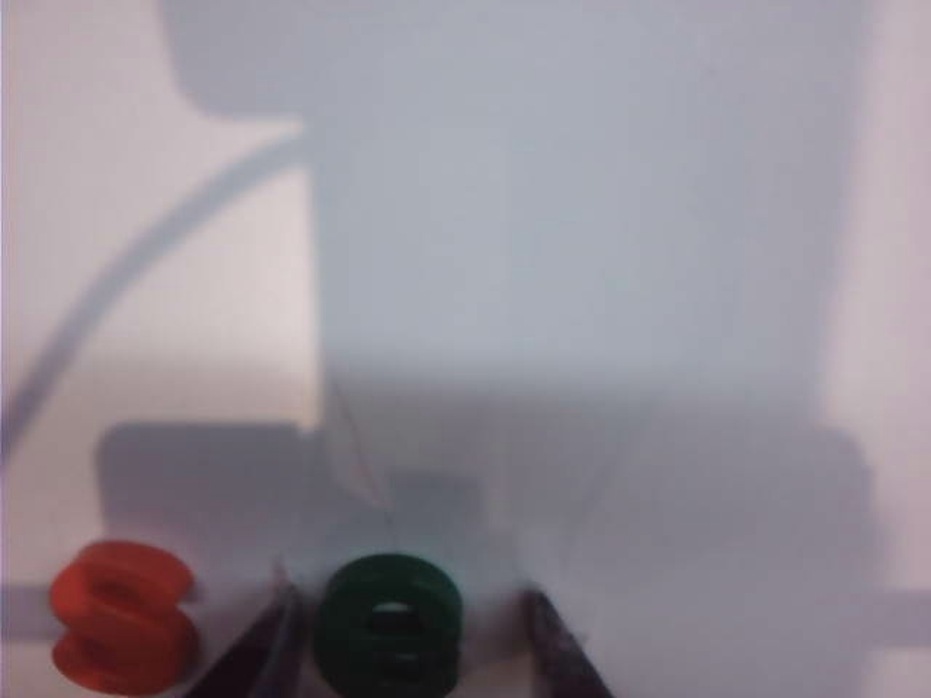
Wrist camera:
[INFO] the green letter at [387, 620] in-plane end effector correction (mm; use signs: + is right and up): [-4, -5]
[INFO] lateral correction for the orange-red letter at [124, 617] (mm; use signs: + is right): -42
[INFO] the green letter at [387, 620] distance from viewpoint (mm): 99
